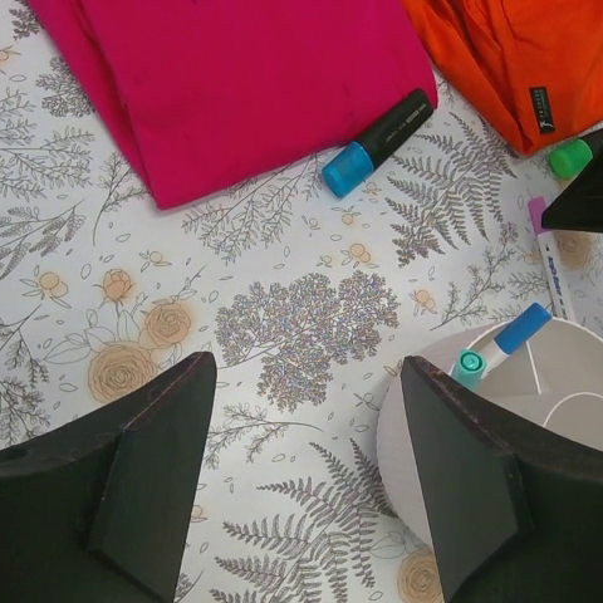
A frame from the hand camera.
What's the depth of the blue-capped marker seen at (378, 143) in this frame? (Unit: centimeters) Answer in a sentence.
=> Relative to the camera, the blue-capped marker seen at (378, 143) sits at a depth of 35.4 centimeters.
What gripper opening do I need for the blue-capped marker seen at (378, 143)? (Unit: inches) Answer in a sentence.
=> The estimated width of the blue-capped marker seen at (378, 143) is 1.0 inches.
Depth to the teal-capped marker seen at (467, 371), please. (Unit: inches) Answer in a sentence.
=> In camera coordinates, the teal-capped marker seen at (467, 371) has a depth of 8.2 inches.
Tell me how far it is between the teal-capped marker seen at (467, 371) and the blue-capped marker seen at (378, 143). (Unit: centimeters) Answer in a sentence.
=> A string stretched from the teal-capped marker seen at (467, 371) to the blue-capped marker seen at (378, 143) would measure 20.6 centimeters.
